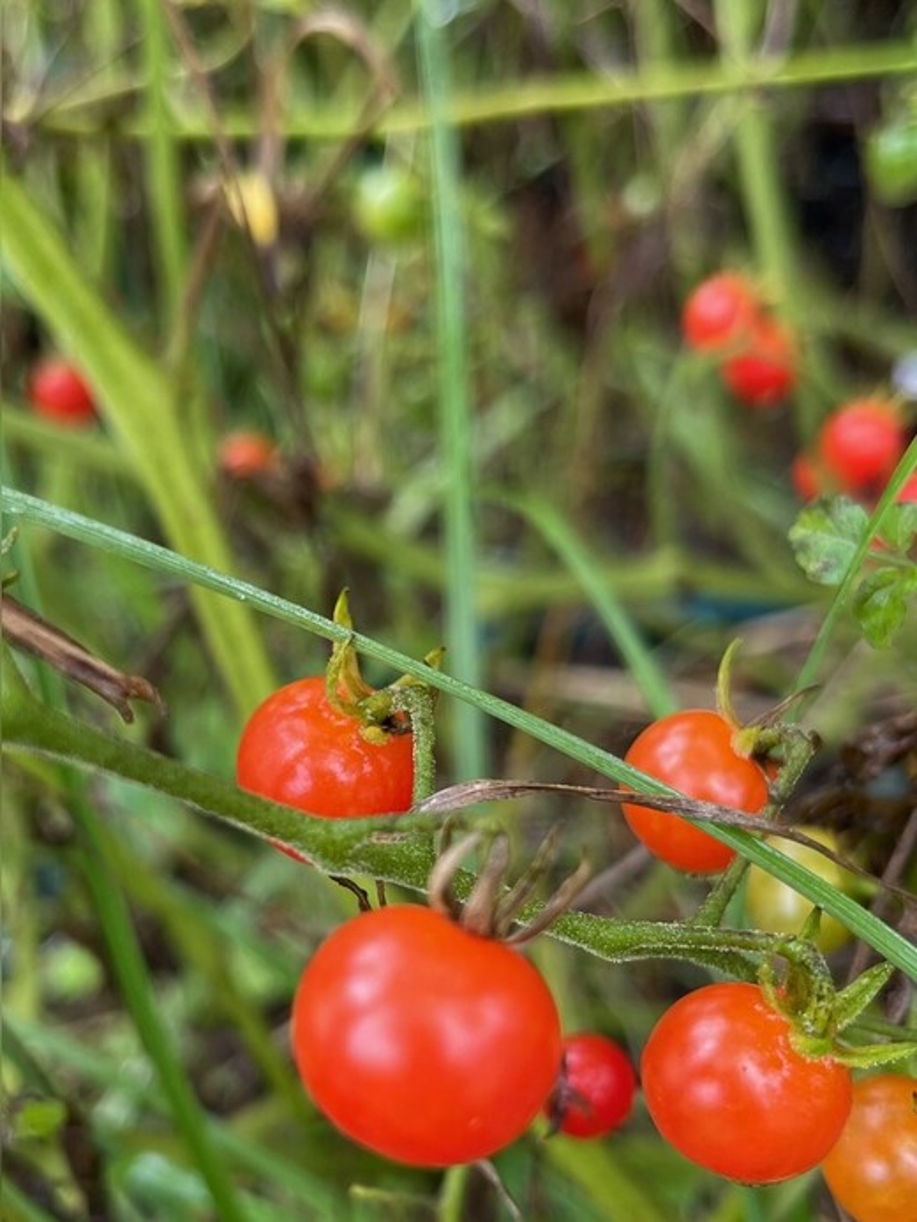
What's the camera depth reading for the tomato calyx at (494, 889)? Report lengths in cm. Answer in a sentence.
The tomato calyx at (494, 889) appears at a camera distance of 12.7cm.
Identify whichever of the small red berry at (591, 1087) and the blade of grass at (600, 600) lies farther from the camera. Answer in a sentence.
Comparing how far the small red berry at (591, 1087) and the blade of grass at (600, 600) are from the camera, the farther is the blade of grass.
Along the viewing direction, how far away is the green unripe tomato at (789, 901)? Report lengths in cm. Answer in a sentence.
Along the camera's viewing axis, the green unripe tomato at (789, 901) is 18.1cm out.
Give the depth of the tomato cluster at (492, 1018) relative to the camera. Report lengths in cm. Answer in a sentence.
From where the picture was taken, the tomato cluster at (492, 1018) is about 12.6cm away.
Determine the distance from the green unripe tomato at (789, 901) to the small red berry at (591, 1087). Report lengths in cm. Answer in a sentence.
The Euclidean distance from the green unripe tomato at (789, 901) to the small red berry at (591, 1087) measures 2.7cm.
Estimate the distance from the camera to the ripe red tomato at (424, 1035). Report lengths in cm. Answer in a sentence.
Along the camera's viewing axis, the ripe red tomato at (424, 1035) is 12.6cm out.
